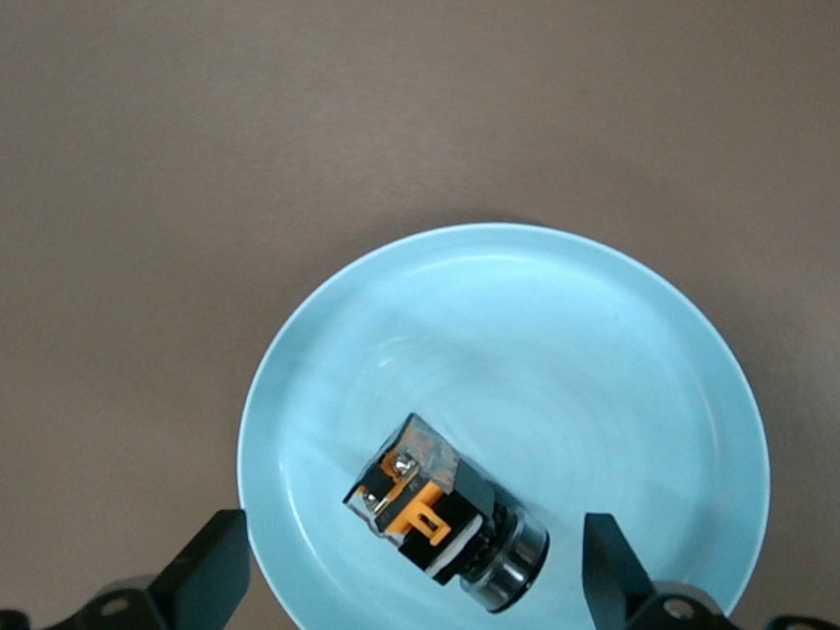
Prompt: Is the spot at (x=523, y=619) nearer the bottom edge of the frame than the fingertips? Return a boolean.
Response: true

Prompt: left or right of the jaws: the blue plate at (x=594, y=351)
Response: right

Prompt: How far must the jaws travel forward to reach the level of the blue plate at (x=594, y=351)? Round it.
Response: ~0.04m

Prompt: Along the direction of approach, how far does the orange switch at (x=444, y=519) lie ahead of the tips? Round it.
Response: ~0.02m

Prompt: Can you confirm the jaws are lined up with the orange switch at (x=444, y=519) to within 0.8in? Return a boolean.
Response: true

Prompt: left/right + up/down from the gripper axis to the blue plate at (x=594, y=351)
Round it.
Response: 0.06m right, 0.05m up

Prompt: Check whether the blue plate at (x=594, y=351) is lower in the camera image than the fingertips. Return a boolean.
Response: false

